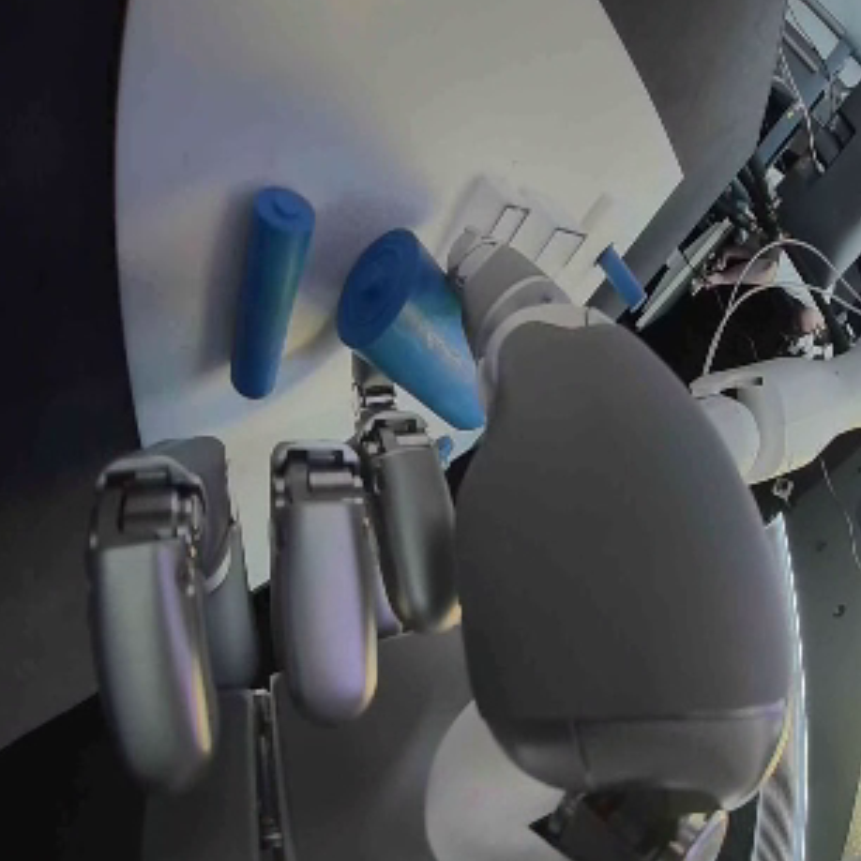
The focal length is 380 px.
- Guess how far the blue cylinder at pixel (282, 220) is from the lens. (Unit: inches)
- approximately 2.8 inches
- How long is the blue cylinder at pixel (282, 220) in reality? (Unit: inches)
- approximately 1.9 inches
